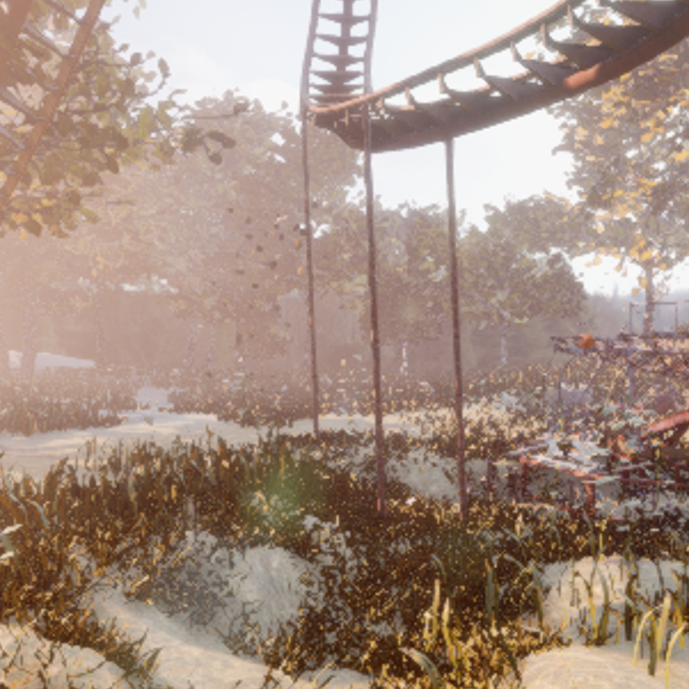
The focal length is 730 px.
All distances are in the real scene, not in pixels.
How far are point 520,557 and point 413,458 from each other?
29.6 ft

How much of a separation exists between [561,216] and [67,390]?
4894cm

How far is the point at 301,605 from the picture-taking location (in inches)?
451

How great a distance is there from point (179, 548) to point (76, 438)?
21000 millimetres

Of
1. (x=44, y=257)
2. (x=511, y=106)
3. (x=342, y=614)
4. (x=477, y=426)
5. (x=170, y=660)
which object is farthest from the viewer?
(x=44, y=257)

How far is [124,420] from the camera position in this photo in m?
36.2

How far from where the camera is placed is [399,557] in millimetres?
14957

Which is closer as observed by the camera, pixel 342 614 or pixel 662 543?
pixel 342 614

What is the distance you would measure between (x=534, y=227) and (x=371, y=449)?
57917 millimetres

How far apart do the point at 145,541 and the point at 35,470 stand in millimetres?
12318

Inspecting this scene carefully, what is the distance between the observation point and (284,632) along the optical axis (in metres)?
10.7

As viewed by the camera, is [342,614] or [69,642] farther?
[342,614]

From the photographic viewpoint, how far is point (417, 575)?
13669 millimetres

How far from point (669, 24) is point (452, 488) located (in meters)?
13.8

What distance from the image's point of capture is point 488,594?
11696 millimetres

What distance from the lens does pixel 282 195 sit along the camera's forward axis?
247ft

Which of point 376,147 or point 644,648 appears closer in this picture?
point 644,648

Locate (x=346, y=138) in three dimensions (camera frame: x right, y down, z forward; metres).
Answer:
(0.13, -5.93, 21.19)

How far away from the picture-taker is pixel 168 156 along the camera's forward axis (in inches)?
1068

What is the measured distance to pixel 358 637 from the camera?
1087cm

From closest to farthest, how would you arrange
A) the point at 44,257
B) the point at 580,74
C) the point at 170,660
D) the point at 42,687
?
the point at 42,687 → the point at 170,660 → the point at 580,74 → the point at 44,257

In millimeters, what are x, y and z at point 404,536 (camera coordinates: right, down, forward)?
(1317, 4108, 15547)

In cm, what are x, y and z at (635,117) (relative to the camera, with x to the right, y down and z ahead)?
(1739, -1346, 4280)
